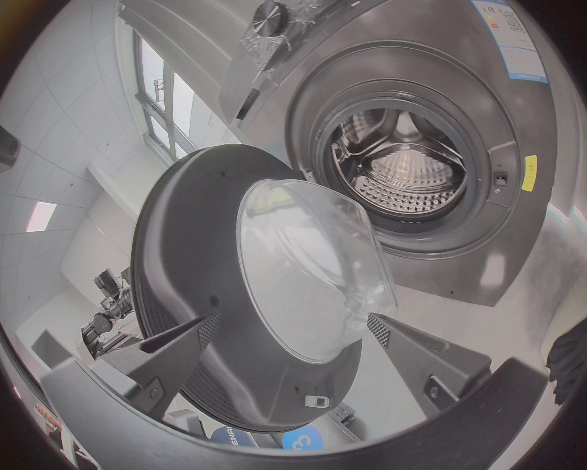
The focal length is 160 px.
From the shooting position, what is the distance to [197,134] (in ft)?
5.591

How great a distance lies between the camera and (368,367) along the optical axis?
0.413 meters

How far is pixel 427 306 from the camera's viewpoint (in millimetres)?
420

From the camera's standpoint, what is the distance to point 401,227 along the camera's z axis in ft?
1.136

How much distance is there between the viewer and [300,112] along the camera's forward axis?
0.793 feet

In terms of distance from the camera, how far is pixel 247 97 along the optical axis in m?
0.256

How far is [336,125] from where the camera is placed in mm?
228

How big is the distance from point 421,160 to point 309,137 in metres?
0.402

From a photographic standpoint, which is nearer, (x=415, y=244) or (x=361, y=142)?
(x=415, y=244)

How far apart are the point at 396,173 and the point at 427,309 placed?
0.493 meters

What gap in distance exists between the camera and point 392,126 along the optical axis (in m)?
0.384

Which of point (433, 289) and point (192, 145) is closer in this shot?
point (433, 289)

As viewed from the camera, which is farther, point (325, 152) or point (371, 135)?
point (371, 135)

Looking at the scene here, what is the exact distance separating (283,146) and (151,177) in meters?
3.955

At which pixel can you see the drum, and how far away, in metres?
(404,164), 0.453 metres

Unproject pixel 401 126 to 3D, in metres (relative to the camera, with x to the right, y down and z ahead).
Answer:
(0.324, -0.325, 0.362)

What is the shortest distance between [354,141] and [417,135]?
0.234 metres

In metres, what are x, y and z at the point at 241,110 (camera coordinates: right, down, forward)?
(-0.120, -0.287, 0.301)
